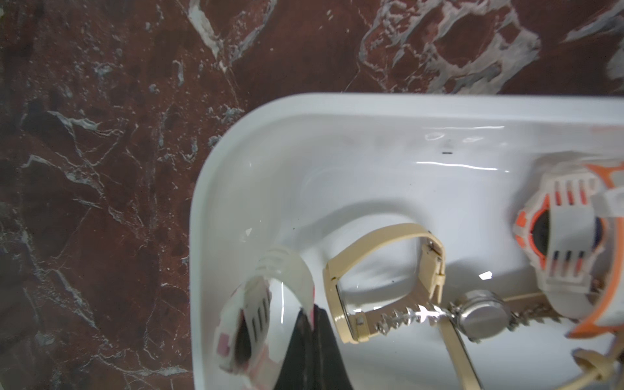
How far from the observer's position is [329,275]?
0.119 meters

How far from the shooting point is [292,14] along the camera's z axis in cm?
12.7

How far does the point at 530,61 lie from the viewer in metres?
0.105

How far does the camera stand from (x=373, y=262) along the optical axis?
0.133 m

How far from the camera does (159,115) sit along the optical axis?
16.0 centimetres

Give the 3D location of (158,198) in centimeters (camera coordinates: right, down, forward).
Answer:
(-12.0, 0.4, 17.2)

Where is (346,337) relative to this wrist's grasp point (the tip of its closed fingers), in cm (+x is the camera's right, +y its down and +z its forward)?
(1.8, 1.9, 1.7)

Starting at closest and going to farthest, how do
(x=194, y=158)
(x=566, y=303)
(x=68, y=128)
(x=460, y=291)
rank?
(x=566, y=303) < (x=460, y=291) < (x=194, y=158) < (x=68, y=128)

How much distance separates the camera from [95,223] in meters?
0.193

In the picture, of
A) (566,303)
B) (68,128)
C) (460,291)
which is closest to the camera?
(566,303)

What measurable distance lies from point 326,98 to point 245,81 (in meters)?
0.097

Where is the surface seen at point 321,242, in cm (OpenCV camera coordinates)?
(0.7, 2.9, 14.0)

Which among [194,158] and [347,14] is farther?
[194,158]

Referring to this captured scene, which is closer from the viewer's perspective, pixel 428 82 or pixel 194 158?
pixel 428 82

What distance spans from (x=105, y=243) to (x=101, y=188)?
47 millimetres

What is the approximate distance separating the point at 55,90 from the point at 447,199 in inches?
12.00

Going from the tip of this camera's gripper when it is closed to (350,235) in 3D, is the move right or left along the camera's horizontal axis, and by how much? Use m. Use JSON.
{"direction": "right", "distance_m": 0.024}

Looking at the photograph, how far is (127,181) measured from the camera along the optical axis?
0.580ft

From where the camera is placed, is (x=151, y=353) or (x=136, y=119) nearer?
(x=136, y=119)

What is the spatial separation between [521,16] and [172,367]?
33.3cm

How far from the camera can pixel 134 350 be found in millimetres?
206

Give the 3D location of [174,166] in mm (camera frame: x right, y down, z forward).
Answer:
(-103, -19, 164)

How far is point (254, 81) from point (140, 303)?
204 millimetres

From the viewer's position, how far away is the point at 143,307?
19.4cm

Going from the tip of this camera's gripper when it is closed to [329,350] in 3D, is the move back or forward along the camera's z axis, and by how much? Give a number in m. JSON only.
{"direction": "back", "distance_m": 0.026}

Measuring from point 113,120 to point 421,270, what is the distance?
242 mm

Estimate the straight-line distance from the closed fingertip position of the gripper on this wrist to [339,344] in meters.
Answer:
0.071
